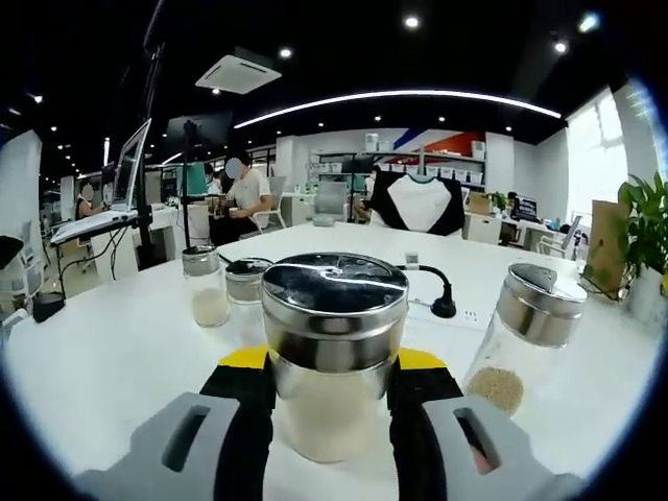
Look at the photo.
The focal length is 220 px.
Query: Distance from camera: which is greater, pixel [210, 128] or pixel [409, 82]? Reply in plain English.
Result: Depth comparison of pixel [210, 128] and pixel [409, 82]: the farther is pixel [409, 82].
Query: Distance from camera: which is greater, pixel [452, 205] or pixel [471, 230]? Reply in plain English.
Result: Depth comparison of pixel [452, 205] and pixel [471, 230]: the farther is pixel [471, 230].
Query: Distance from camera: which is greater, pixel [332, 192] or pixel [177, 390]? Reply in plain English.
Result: Depth comparison of pixel [332, 192] and pixel [177, 390]: the farther is pixel [332, 192].
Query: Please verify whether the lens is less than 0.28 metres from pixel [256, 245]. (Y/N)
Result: N
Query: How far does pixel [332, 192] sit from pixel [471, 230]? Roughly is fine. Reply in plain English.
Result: distance from pixel [471, 230] to pixel [332, 192] is roughly 2.0 metres
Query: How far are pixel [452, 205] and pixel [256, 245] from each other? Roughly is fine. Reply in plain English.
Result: Pixel [452, 205] and pixel [256, 245] sit about 0.9 metres from each other.
